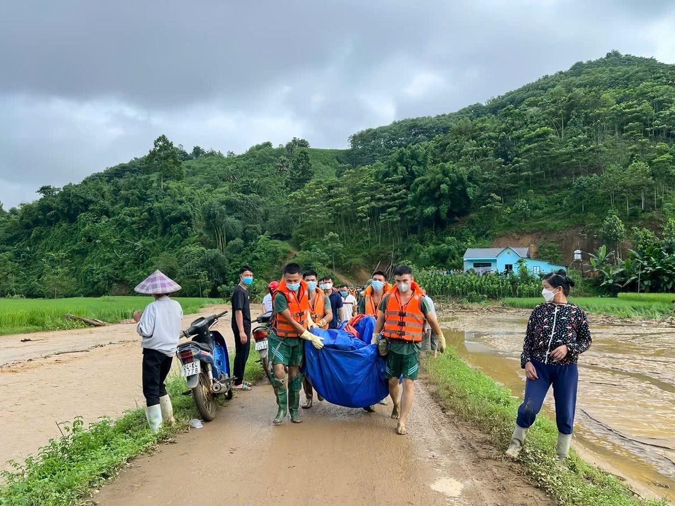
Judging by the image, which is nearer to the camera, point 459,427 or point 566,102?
point 459,427

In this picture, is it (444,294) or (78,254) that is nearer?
(444,294)

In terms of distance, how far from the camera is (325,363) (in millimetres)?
5449

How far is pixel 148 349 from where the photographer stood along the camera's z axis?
4.82 m

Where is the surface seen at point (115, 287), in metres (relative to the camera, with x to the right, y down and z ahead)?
(-24.94, 3.93, 50.28)

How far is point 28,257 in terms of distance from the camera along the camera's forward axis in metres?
58.1

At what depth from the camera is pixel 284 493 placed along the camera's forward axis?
3456 millimetres

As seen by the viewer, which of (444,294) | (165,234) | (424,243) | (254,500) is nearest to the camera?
(254,500)

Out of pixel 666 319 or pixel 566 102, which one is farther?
pixel 566 102

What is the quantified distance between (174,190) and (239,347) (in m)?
58.0

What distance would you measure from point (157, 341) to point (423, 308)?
2926 millimetres

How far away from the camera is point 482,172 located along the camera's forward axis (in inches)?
1825

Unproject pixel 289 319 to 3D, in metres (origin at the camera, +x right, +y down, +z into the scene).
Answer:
(-0.58, 0.79, 5.34)

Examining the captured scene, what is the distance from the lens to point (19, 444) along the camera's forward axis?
5.07 meters

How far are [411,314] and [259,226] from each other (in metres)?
47.1

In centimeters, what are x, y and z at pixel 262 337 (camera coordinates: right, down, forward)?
(-119, 134, 710)

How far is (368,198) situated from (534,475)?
45112 mm

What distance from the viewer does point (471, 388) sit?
684 cm

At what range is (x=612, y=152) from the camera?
42349 mm

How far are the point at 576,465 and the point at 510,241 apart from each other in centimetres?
4089

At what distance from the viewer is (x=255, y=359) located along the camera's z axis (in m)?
9.33

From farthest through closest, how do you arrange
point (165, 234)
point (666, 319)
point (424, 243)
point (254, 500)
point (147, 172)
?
point (147, 172), point (165, 234), point (424, 243), point (666, 319), point (254, 500)

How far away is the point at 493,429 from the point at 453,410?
1161 millimetres
